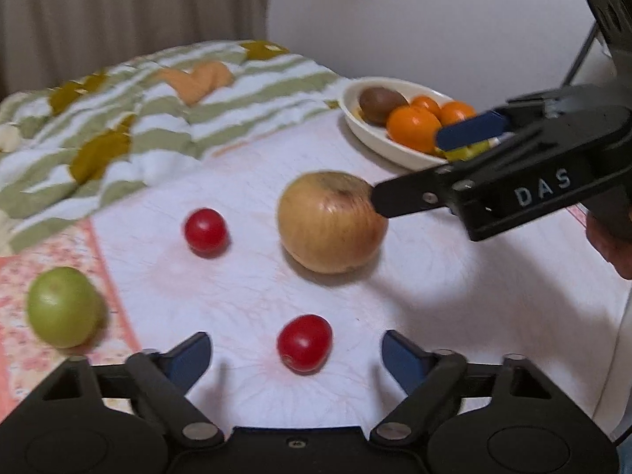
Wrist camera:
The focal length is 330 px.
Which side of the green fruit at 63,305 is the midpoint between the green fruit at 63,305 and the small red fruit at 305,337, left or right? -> Right.
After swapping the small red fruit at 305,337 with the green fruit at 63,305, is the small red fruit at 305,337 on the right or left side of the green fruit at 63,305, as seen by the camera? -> Left.
